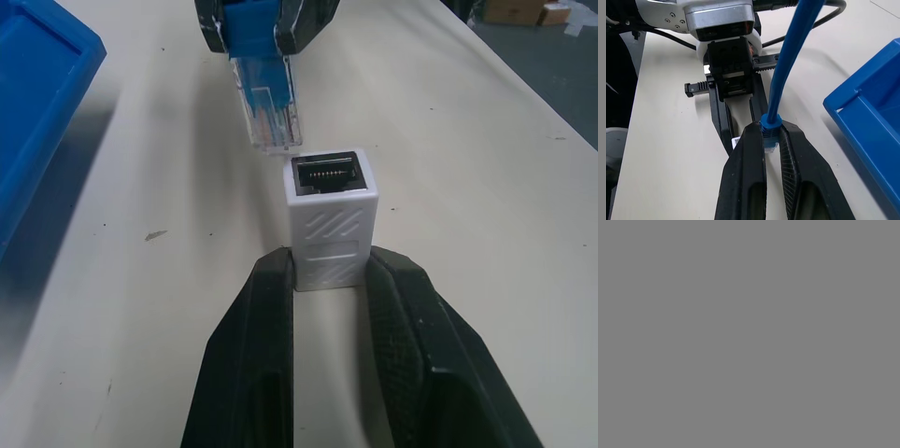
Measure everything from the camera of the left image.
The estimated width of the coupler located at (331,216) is 1.9 centimeters.
